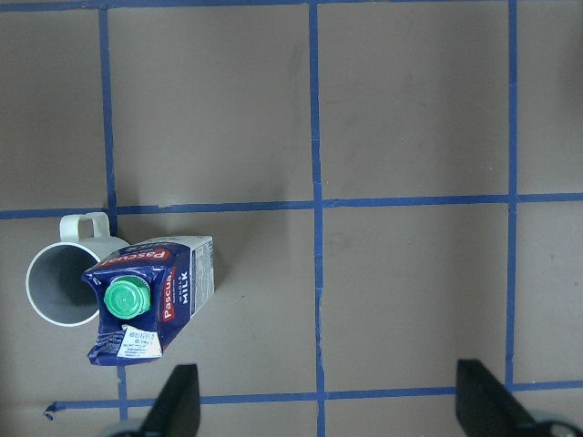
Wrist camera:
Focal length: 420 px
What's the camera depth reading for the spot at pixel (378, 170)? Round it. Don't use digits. Twenty inches.
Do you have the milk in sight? Yep.
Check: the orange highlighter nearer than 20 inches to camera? Not in the image.
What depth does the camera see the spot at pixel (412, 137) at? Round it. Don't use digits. Twenty inches.
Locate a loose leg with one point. Not in frame.
